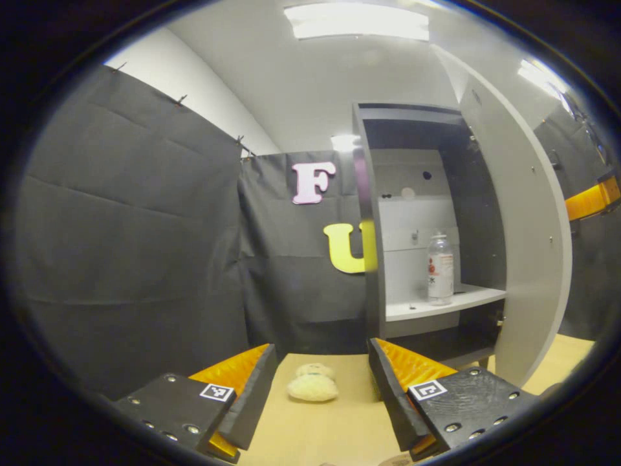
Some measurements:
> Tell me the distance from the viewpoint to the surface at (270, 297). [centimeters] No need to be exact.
116 centimeters
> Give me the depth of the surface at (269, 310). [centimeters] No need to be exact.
114 centimeters
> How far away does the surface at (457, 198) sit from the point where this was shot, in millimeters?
644 millimeters
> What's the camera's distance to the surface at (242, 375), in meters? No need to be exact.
0.09 meters
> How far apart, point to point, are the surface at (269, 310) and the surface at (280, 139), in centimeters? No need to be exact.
333 centimeters
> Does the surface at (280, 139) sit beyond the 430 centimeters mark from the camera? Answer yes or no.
No
